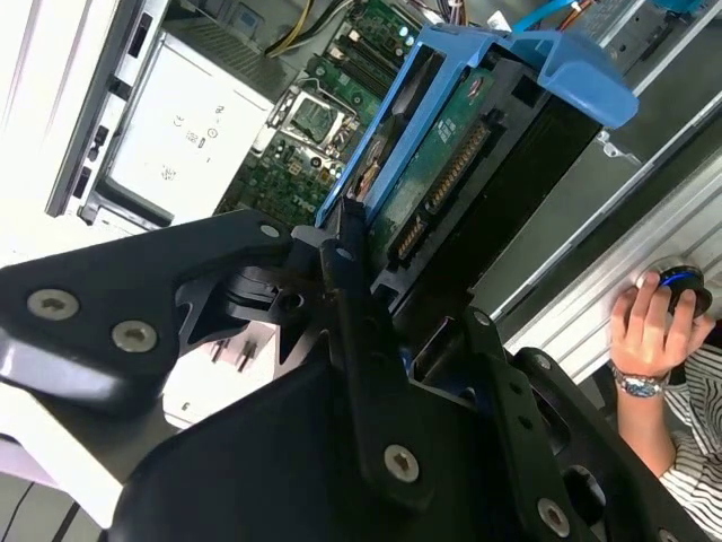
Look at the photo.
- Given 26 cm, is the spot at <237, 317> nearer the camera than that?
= Yep
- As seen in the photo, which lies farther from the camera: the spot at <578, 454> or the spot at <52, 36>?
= spot at <52, 36>
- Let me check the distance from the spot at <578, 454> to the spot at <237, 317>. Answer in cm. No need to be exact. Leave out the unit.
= 8
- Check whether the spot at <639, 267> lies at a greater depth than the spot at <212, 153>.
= Yep
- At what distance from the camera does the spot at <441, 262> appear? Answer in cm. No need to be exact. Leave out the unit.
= 12
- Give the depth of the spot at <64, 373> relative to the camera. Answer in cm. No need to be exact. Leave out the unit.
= 6
